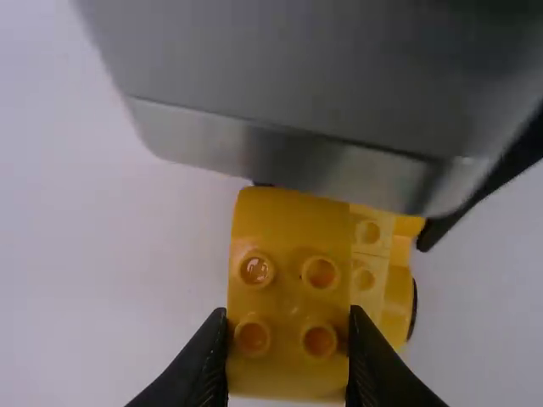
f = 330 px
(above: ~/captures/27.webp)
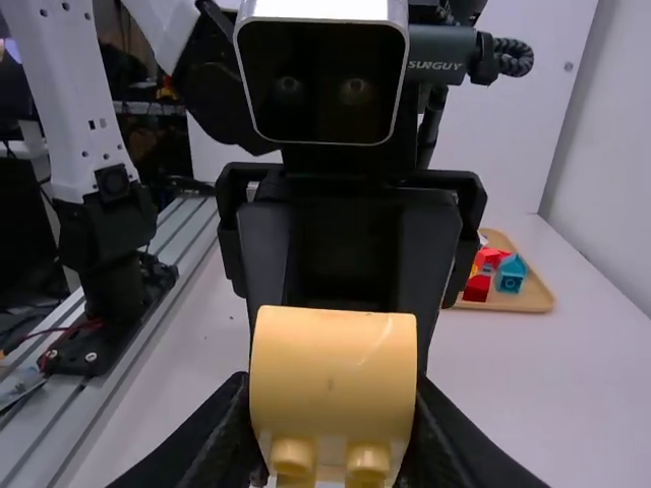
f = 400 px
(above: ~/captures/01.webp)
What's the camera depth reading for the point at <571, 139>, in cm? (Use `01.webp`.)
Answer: I'd say 81.6 cm.
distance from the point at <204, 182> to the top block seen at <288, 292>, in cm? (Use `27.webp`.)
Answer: approx 9.6 cm
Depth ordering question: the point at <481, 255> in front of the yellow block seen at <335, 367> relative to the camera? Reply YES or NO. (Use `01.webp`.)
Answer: NO
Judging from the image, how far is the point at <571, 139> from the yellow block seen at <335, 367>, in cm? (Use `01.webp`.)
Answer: Estimated: 93.0 cm.
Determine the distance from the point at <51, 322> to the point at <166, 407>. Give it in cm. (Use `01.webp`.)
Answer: Straight line: 17.9 cm.
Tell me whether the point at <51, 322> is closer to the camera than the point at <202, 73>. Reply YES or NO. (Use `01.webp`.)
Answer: NO
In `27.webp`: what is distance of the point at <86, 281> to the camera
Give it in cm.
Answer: That's 18.1 cm.
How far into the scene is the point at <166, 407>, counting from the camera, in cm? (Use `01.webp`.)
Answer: Close to 40.1 cm.
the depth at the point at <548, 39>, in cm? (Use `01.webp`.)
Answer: That's 74.6 cm.
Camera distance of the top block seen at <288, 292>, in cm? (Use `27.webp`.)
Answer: 8.2 cm from the camera.
